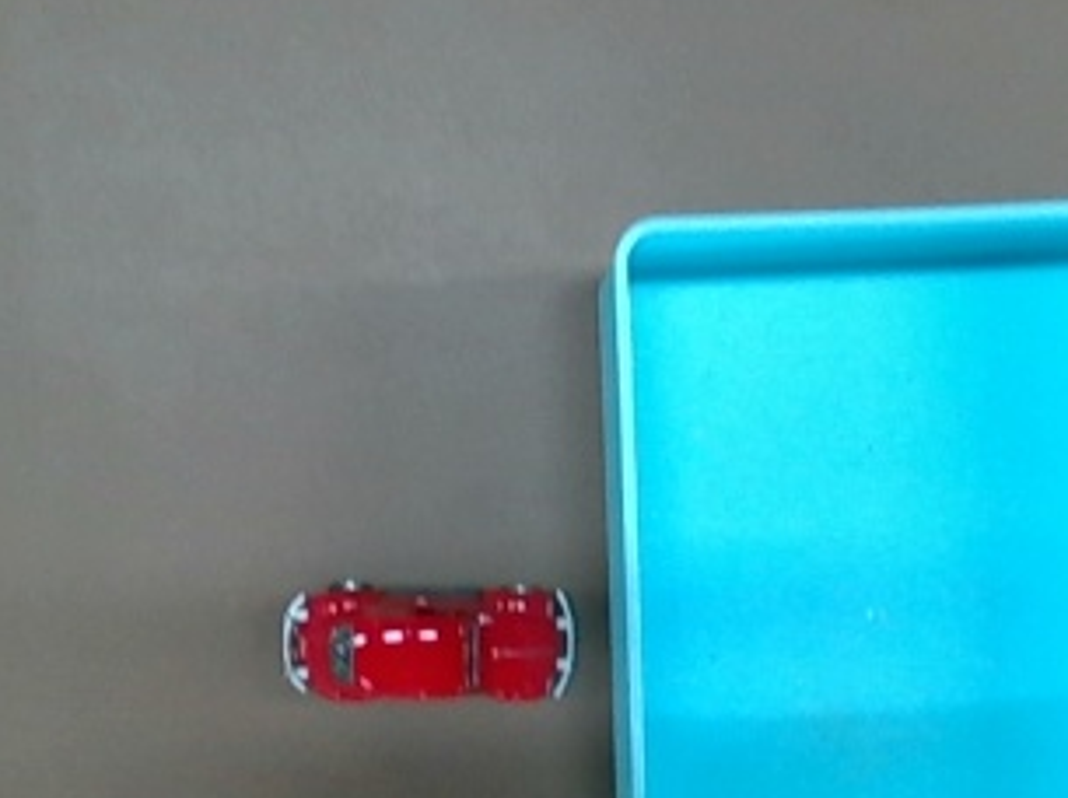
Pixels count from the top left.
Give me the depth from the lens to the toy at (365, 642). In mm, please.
about 524 millimetres
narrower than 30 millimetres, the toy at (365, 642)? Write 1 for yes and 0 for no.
0
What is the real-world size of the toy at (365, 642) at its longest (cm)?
about 11.5 centimetres
